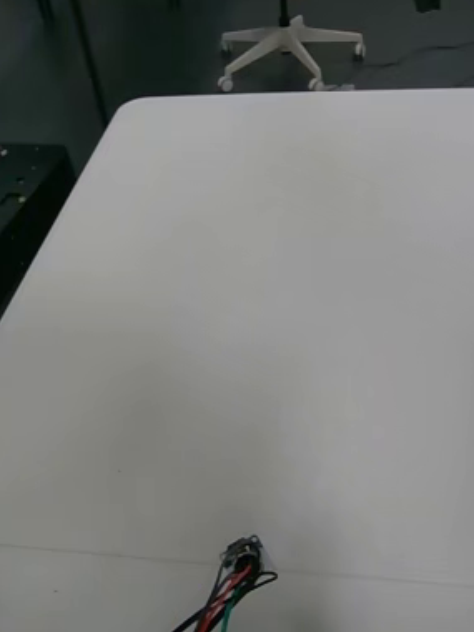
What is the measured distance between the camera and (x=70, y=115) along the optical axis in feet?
9.057

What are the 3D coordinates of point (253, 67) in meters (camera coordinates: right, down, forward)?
(0.075, -1.123, 3.005)

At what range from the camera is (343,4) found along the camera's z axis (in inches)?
139.05

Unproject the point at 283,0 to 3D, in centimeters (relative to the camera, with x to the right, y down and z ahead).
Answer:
(20.7, -139.7, 295.0)

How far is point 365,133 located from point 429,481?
2.122ft

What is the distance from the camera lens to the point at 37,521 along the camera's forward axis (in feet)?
1.955

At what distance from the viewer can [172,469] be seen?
2.042 ft

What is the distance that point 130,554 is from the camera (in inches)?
22.11

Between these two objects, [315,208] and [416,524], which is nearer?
[416,524]

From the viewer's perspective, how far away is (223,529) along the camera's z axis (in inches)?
22.44

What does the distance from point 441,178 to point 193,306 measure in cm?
41.5

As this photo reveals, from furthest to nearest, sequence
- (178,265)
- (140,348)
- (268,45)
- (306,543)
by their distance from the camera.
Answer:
(268,45)
(178,265)
(140,348)
(306,543)

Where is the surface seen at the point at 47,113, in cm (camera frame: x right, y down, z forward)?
(-80.0, -85.1, 279.7)

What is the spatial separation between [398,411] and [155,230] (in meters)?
0.440

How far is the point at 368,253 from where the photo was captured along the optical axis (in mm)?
830

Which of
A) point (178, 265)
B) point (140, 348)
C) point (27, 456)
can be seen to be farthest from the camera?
point (178, 265)

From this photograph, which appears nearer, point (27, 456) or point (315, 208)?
point (27, 456)

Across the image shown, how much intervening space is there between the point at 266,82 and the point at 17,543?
2641mm

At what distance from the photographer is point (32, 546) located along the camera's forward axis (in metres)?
0.577

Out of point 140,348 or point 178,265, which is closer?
point 140,348

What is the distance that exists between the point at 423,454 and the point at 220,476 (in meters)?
0.191

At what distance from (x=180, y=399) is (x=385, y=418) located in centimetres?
21.1

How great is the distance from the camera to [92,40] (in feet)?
11.176
